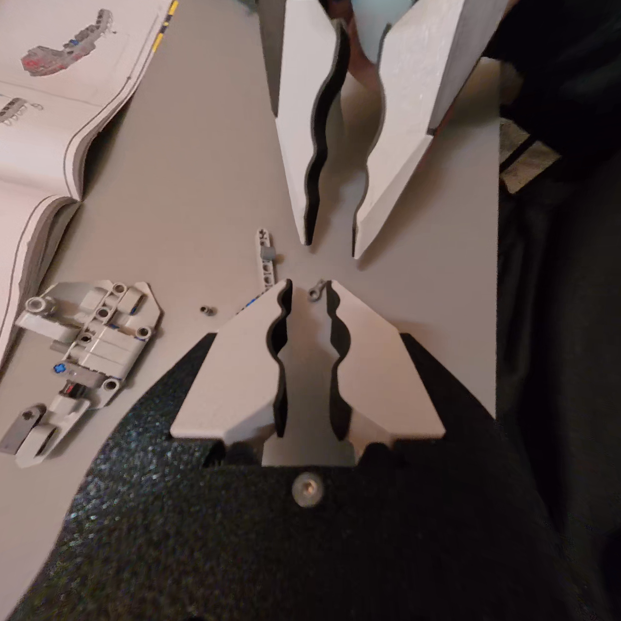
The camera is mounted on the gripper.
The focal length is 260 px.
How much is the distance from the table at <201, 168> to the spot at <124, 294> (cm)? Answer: 10.2
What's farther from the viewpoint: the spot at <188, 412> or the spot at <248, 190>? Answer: spot at <248, 190>
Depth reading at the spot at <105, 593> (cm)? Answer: 3.8
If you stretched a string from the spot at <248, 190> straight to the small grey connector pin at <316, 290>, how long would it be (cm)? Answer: 8.8
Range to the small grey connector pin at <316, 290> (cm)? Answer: 16.9
